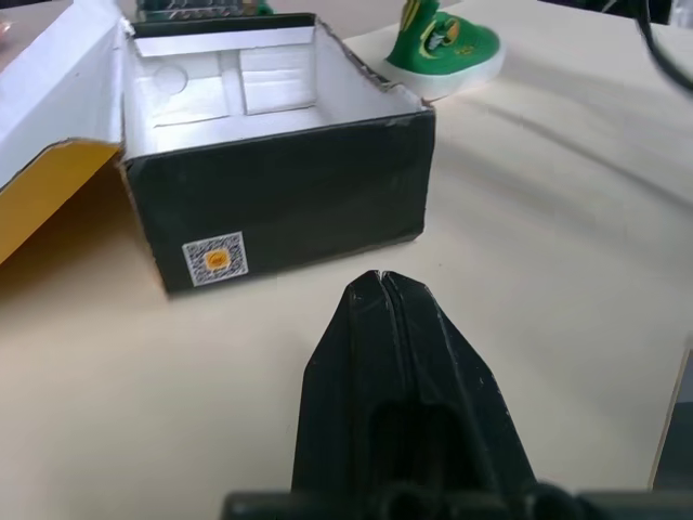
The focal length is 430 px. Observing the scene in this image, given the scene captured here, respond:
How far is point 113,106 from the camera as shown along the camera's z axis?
0.176m

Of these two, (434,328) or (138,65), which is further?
(138,65)

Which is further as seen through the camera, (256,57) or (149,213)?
(256,57)

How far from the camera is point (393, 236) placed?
0.716ft

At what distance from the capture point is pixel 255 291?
7.84 inches

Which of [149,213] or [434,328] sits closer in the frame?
[434,328]

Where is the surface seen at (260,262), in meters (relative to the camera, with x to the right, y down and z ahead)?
(-0.039, 0.000, 0.197)

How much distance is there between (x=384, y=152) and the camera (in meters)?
0.186

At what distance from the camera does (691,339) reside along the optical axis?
18.9 centimetres

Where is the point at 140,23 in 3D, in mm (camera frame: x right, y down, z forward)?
(-135, -157, 277)

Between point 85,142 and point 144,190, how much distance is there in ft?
0.082

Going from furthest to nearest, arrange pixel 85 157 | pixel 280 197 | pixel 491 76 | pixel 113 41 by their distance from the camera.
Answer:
pixel 491 76 > pixel 113 41 > pixel 280 197 > pixel 85 157

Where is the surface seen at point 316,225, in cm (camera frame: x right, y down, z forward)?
(-1.3, -1.6, 19.6)

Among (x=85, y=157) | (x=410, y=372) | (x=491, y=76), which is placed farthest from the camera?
(x=491, y=76)

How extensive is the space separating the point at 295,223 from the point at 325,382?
0.131 meters

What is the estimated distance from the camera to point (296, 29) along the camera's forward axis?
31.0cm

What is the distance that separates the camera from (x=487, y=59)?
39.3cm

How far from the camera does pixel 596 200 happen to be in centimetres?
26.4

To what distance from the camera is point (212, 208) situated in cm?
17.2

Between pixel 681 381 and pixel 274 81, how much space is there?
308 mm

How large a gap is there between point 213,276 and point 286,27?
0.695ft

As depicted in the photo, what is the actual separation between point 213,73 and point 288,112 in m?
0.062
